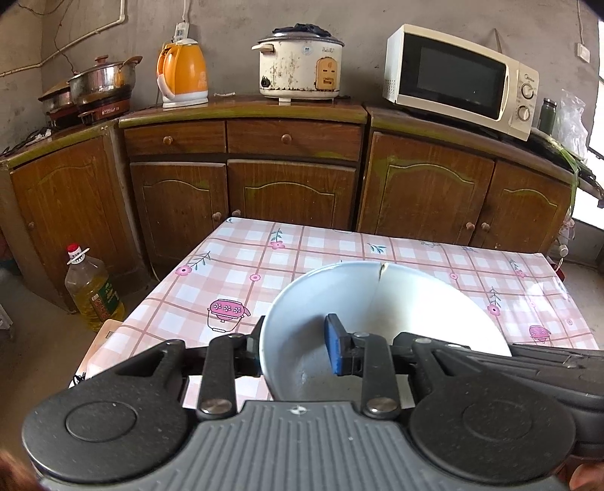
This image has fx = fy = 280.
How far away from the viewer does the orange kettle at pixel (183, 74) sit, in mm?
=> 695 mm
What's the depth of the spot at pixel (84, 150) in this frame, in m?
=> 0.647 m
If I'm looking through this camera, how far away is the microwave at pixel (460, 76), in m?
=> 0.555 m
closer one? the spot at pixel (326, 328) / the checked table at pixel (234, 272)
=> The spot at pixel (326, 328)
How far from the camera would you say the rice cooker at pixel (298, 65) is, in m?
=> 0.673 m
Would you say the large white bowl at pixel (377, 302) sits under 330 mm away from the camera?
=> Yes
